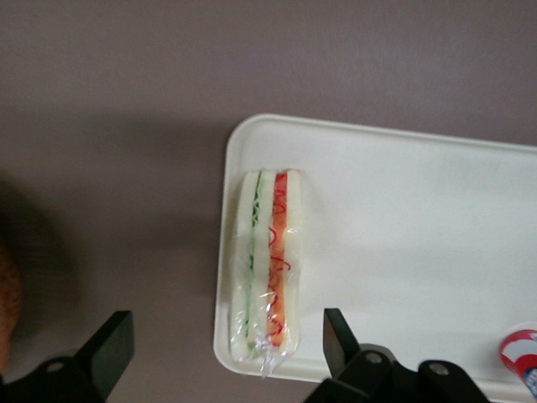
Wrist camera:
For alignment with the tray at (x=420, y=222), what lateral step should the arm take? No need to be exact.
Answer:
15 cm to the right
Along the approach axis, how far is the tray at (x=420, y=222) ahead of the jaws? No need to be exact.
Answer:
Approximately 14 cm
